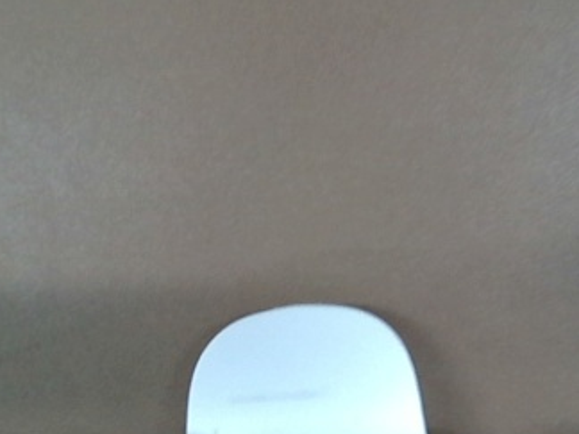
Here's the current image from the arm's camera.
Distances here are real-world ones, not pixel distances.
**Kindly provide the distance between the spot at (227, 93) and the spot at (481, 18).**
~6.6 cm.

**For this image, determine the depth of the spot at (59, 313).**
~18.3 cm.

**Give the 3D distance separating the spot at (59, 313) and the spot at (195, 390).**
~4.3 cm.

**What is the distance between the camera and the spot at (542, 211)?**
~16.7 cm.

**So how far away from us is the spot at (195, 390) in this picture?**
~16.8 cm.

